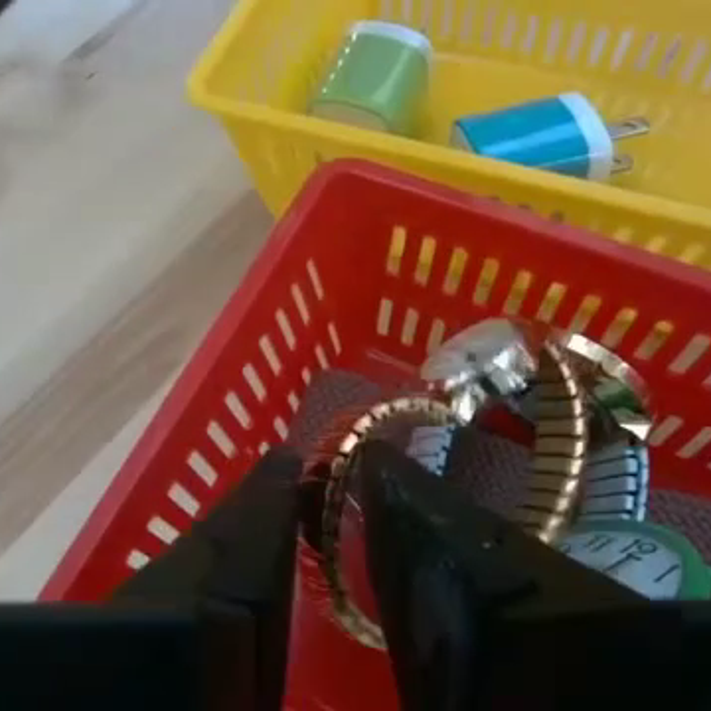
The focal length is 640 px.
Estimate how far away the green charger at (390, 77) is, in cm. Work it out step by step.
True size ≈ 2.9 cm
Edges: (334, 65), (426, 86)
Size in pixels = √((426 − 334)² + (86 − 65)²) = 94 px
Depth = focal length × true size ÷ size in pixels = 640 × 2.9 ÷ 94 = 19.7 cm
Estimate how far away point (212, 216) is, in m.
0.207
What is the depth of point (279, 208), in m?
0.189
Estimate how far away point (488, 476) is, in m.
0.124
